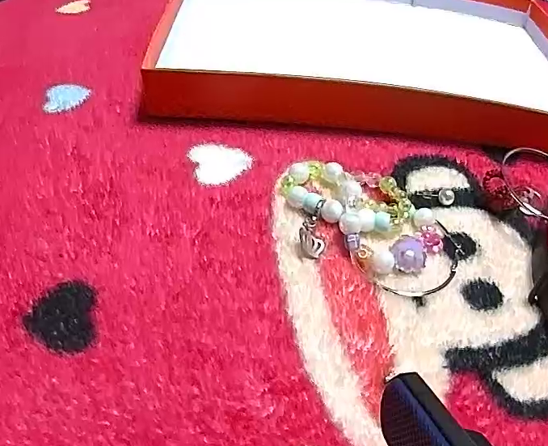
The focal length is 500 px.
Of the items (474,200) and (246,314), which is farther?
(474,200)

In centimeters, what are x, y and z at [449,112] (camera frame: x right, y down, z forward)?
(9.4, -5.7, 24.6)

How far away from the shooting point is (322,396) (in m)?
0.162

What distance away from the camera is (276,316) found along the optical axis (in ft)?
0.601

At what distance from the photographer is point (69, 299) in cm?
18.2

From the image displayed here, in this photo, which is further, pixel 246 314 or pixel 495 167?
pixel 495 167

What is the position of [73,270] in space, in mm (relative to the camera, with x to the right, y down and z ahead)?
(-82, 20, 192)

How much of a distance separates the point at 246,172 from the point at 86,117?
0.104 m

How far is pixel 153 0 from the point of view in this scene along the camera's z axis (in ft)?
1.252

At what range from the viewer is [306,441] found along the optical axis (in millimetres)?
151

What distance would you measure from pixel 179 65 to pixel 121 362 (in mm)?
196

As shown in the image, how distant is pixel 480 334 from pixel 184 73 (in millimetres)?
181

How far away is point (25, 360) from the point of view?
6.42 inches

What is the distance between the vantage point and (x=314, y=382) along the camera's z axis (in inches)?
6.53

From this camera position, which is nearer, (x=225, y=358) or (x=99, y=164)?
(x=225, y=358)

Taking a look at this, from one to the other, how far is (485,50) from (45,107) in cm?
31.5

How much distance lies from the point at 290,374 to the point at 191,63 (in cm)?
20.7

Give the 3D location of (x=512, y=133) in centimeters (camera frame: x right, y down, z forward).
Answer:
(13.6, -4.9, 25.3)

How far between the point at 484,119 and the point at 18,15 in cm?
38.9

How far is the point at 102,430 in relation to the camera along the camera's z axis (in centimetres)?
14.8

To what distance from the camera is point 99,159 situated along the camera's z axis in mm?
239

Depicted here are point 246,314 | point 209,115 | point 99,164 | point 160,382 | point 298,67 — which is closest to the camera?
point 160,382

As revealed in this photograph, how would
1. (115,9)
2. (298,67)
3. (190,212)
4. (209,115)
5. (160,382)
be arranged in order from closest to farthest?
(160,382) → (190,212) → (209,115) → (298,67) → (115,9)
